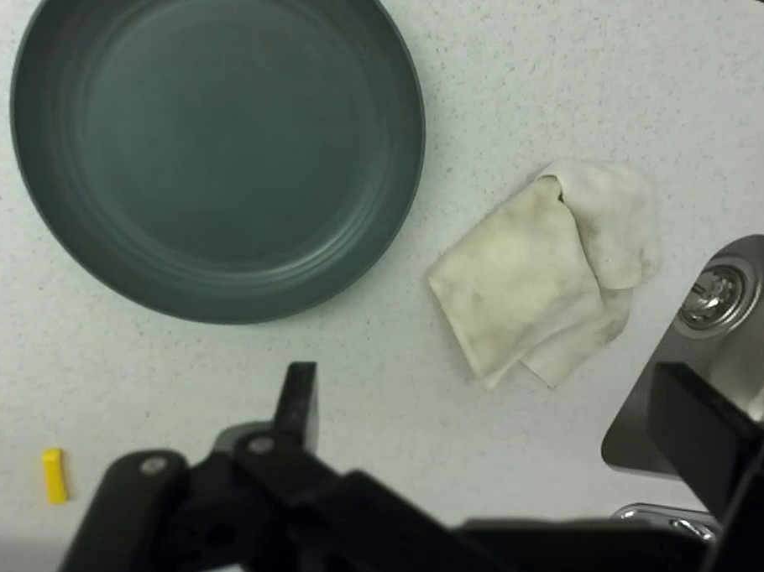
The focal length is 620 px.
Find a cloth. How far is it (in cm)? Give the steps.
Position in the image: (536, 278)
Edges: (463, 351), (651, 191)
Apparent size = √((651 − 463)² + (351 − 191)²) = 247 px
True size ≈ 18.8 cm
Distance from the camera = focal length × true size ÷ apparent size = 620 × 18.8 ÷ 247 = 47.2 cm
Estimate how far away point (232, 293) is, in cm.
45.0
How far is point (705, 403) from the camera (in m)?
0.134
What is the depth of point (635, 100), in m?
0.450
